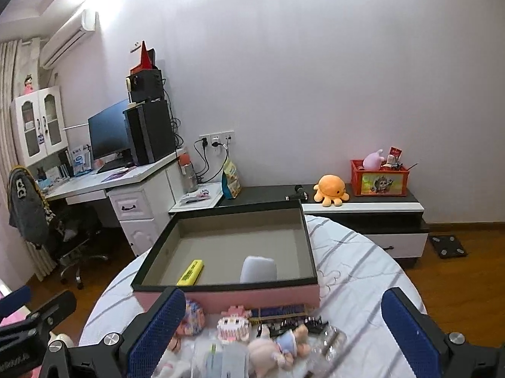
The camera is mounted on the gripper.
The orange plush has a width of 6.0 in.
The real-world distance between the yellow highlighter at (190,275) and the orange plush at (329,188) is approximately 38.2 in.
